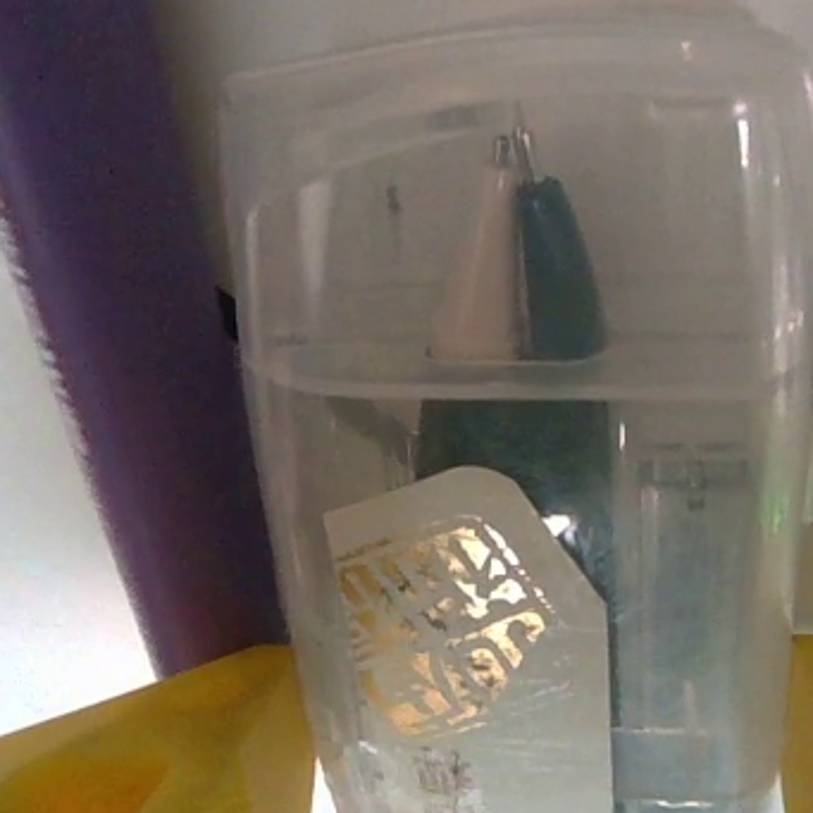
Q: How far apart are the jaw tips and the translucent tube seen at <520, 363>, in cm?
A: 4.1 cm
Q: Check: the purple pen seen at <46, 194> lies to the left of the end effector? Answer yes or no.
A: yes
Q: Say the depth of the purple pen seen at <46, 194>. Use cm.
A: 6.9 cm
